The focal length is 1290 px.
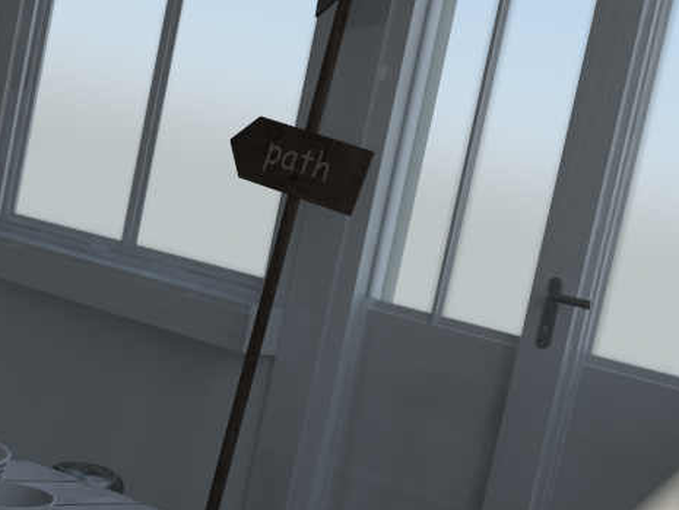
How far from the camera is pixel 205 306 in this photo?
143 inches

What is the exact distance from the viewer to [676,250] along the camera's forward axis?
10.1ft

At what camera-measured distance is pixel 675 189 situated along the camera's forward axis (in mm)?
3105

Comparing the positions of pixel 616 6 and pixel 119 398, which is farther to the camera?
pixel 119 398

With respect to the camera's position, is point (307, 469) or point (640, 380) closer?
point (640, 380)

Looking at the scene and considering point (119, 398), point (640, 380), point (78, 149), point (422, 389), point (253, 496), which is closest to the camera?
point (640, 380)

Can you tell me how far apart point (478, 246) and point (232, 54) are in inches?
41.8

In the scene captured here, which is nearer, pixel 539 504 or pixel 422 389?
pixel 539 504

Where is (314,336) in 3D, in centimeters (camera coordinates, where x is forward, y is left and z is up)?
(359, 7, -23)

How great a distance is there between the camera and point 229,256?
3896mm

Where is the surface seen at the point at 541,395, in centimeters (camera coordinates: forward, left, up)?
(317, -49, -34)

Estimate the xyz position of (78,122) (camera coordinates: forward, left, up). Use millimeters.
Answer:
(4340, 873, 442)

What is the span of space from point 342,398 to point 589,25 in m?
1.18

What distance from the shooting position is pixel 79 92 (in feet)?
14.3

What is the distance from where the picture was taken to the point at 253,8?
393 cm

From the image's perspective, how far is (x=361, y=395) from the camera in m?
3.55

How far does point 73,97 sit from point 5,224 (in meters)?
0.50

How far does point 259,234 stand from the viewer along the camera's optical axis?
12.6 feet

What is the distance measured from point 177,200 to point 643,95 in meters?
1.53

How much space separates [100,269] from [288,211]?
773mm

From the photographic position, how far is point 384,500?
347cm

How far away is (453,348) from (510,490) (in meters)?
0.41

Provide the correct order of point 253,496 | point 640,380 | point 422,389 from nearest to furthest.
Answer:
point 640,380, point 422,389, point 253,496
